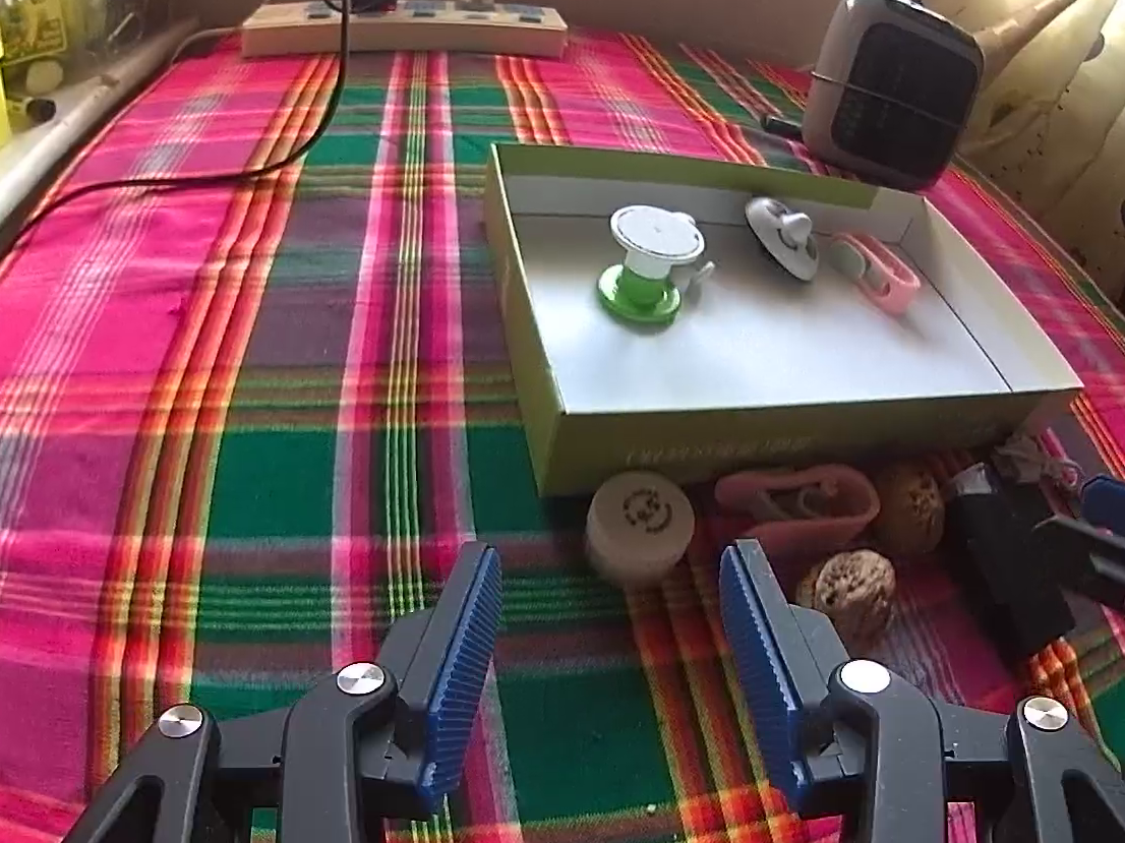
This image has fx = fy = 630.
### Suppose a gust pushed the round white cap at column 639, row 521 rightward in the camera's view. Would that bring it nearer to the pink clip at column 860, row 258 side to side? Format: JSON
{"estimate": "yes"}

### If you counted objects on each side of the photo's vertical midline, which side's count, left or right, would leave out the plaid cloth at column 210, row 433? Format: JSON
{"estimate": "right"}

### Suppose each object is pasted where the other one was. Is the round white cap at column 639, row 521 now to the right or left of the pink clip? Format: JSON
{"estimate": "right"}

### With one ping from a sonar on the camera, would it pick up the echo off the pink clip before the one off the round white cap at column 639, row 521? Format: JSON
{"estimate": "no"}

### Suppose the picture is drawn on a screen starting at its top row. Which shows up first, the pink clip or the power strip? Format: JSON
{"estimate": "the power strip"}

